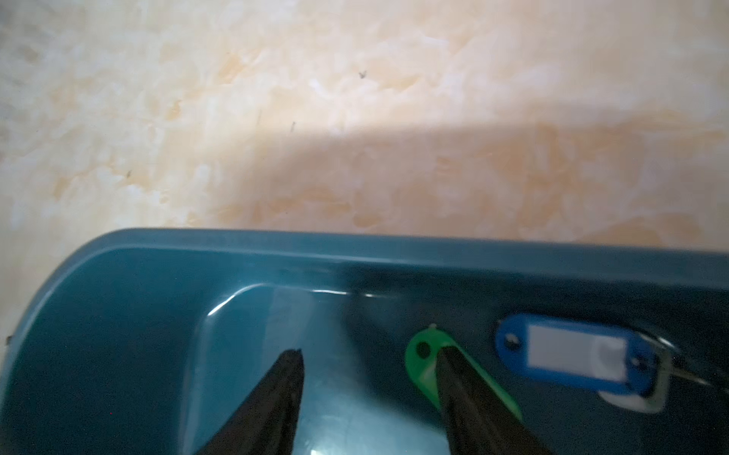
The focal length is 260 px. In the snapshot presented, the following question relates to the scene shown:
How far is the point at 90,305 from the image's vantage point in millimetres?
92

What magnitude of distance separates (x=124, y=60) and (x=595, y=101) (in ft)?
1.024

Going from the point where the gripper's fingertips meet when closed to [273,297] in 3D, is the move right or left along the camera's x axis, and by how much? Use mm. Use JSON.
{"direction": "left", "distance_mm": 48}

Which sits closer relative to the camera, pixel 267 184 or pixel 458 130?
pixel 458 130

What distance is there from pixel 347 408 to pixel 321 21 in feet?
0.649

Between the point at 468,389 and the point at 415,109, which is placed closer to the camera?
the point at 468,389

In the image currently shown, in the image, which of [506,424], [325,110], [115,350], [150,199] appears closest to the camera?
[506,424]

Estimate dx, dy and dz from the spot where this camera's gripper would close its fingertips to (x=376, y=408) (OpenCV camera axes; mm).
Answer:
(4, 24, 14)

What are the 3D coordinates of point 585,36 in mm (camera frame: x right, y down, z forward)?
(99, -79, 115)

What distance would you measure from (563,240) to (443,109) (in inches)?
3.01

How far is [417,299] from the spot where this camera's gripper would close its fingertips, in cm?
3.3

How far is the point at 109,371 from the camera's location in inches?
3.96

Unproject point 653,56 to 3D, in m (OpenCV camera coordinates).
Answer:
(0.120, -0.066, 0.106)

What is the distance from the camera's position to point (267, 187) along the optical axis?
0.147 m

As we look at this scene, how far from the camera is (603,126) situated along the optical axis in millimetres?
107

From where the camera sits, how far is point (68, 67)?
0.219m

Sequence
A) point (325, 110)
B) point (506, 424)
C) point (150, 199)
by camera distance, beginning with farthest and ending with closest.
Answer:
1. point (150, 199)
2. point (325, 110)
3. point (506, 424)

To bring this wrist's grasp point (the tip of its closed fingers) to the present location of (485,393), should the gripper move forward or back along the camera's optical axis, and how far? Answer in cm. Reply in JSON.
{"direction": "back", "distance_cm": 2.2}

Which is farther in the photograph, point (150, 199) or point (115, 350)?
point (150, 199)

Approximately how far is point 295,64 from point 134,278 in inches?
5.23

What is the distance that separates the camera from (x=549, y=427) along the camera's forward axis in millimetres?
93

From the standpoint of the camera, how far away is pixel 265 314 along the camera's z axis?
130mm

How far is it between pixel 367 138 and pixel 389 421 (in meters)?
0.123

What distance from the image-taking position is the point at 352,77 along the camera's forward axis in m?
0.143

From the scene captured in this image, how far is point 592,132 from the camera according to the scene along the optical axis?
0.354 ft

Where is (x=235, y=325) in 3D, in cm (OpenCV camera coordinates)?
(-6.9, 4.9, 13.3)

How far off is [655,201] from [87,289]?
0.697 feet
